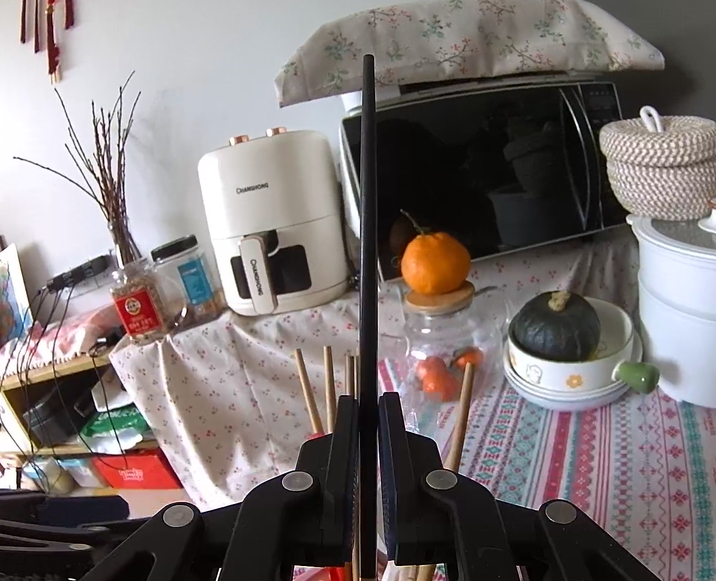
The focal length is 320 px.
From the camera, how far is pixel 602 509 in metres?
0.235

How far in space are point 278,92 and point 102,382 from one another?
0.705m

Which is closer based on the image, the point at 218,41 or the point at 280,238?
the point at 280,238

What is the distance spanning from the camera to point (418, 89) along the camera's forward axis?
0.472 metres

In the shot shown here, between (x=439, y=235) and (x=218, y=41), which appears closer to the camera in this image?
(x=439, y=235)

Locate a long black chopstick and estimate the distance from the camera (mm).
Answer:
[368, 237], 138 mm

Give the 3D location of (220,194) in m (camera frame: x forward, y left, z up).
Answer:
(0.582, 0.226, 0.159)

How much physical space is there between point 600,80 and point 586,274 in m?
0.344

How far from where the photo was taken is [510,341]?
1.328ft

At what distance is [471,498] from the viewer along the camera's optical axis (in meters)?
0.068

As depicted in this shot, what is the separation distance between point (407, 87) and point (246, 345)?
485 mm

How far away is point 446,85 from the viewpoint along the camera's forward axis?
1.539 ft

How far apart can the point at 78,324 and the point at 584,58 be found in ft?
3.735

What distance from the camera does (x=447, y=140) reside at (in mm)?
495

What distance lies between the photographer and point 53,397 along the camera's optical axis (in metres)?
0.675

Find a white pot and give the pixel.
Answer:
(713, 304)

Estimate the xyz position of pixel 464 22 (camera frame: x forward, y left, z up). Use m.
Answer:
(0.417, -0.144, 0.375)

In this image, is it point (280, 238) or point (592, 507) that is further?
point (280, 238)

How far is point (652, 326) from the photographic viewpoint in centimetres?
32.4
